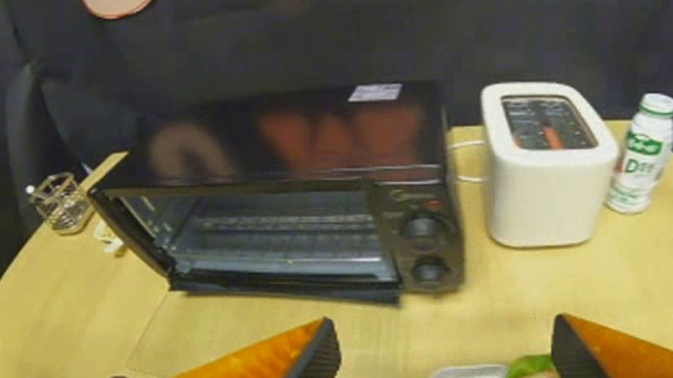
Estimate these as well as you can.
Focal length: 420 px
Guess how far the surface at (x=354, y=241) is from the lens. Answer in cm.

47.3

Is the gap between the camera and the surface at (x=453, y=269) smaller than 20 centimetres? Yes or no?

no

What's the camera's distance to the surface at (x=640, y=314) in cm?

32.6

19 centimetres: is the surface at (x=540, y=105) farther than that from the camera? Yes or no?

yes

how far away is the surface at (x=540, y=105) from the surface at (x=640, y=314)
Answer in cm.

29.3

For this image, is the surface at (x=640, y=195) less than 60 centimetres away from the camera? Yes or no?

yes

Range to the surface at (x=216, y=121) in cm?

46.6

